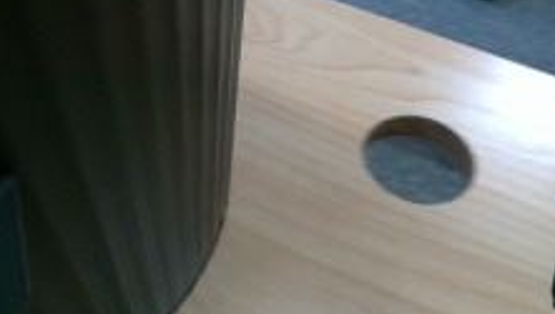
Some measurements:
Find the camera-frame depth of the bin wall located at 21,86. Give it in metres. 0.080m
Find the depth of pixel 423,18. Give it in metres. 1.312m
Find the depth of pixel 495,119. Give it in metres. 0.266m
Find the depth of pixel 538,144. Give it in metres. 0.258m
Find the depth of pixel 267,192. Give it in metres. 0.234m
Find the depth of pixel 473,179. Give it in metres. 0.244m
